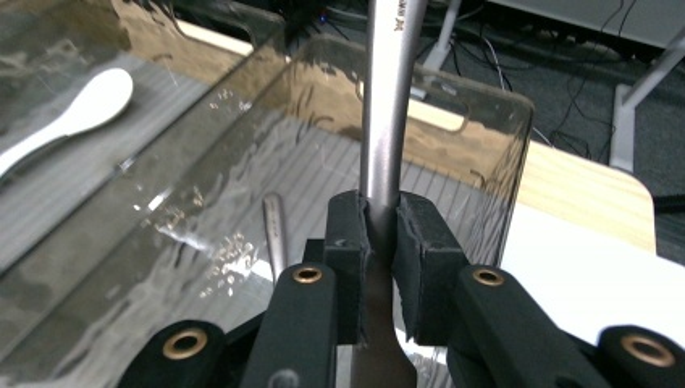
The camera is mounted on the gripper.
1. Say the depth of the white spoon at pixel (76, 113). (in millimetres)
274 millimetres
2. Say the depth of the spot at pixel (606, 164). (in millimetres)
1208 millimetres
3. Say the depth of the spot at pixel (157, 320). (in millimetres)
198 millimetres
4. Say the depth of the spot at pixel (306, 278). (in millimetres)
68 millimetres
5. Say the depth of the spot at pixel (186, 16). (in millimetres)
295 millimetres
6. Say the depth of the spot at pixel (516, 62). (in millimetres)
1513 millimetres
